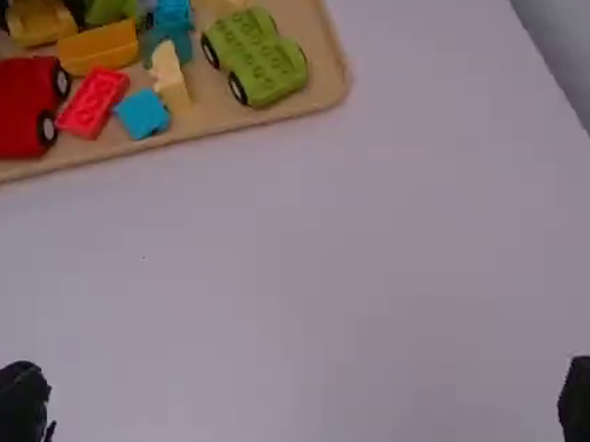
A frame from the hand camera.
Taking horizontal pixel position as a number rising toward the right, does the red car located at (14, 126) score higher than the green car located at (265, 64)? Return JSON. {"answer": "no"}
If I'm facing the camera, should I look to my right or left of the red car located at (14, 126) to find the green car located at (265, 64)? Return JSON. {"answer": "left"}
